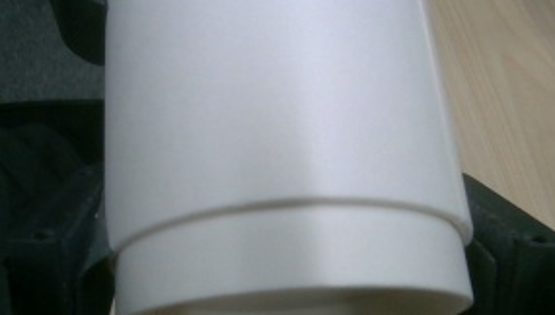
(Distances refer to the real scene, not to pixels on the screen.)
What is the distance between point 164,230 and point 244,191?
0.046 feet

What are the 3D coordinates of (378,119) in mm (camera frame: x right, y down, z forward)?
(14, -6, 64)

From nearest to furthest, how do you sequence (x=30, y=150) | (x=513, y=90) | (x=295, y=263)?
(x=295, y=263)
(x=513, y=90)
(x=30, y=150)

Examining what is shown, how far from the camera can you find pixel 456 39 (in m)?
0.29

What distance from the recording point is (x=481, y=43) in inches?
11.47

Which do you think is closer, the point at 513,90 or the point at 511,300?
the point at 511,300

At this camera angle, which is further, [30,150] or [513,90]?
[30,150]

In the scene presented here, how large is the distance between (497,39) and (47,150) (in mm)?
340

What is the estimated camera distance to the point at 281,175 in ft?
0.19

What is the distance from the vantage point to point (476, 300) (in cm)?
8.0

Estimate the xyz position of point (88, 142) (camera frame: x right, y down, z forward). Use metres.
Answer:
(-0.165, -0.013, 0.352)

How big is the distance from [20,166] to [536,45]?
37.7 cm

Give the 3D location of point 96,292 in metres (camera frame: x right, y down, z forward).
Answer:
(-0.032, 0.024, 0.071)

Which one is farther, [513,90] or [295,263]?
[513,90]

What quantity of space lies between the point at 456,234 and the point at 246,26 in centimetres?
4.8

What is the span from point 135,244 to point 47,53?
1127 millimetres

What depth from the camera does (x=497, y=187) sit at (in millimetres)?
239

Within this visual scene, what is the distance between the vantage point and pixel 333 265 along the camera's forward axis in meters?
0.06

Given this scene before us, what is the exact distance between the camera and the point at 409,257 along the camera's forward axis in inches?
2.49

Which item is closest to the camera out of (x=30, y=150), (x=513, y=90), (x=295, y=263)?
(x=295, y=263)

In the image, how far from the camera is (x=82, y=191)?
0.253 ft

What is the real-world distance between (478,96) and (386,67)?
22.6cm

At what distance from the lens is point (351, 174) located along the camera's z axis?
6.0cm
